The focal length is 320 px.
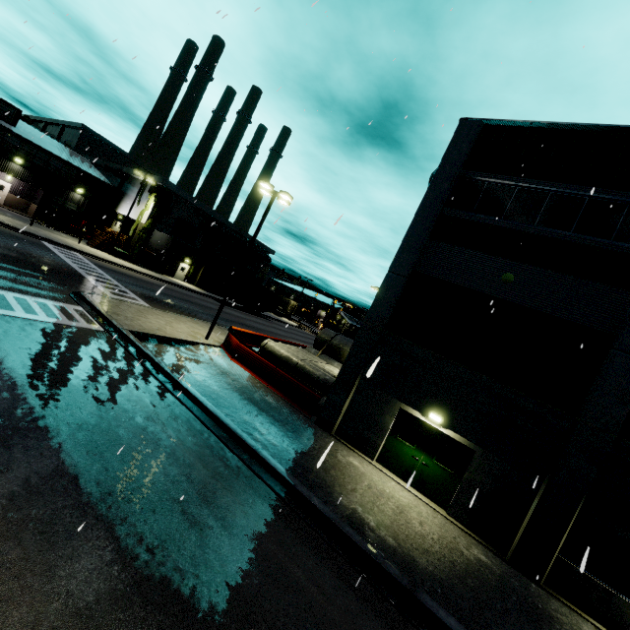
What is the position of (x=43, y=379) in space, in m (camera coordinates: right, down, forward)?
(-7.15, 1.70, 8.30)

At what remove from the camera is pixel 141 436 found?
7898 millimetres

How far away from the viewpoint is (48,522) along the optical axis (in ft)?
16.0

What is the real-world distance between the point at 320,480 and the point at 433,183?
12866 mm

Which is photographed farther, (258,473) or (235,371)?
(235,371)

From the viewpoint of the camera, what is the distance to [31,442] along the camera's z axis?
6172 mm

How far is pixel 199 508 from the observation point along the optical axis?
6.53 meters

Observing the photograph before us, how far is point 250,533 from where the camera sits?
6.53 metres

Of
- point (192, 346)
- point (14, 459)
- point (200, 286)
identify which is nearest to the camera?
point (14, 459)

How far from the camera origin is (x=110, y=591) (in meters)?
4.38

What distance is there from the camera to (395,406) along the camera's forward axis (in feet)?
42.3

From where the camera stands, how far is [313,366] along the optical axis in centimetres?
1680

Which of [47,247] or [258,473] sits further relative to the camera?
[47,247]

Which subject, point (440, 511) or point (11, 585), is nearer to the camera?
point (11, 585)

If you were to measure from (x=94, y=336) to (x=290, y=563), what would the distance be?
1122 cm

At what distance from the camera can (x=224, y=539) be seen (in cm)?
607

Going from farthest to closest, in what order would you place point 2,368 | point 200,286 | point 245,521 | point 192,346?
point 200,286
point 192,346
point 2,368
point 245,521

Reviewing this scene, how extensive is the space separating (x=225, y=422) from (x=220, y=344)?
33.9 ft

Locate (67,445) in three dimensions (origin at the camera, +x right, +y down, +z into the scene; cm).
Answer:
(-513, 270, 652)

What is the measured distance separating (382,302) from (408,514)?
792 cm

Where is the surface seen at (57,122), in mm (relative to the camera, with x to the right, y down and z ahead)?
(-47295, -35358, 57875)

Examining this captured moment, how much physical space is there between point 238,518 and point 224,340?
14749mm

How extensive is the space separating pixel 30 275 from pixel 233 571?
18.3 m
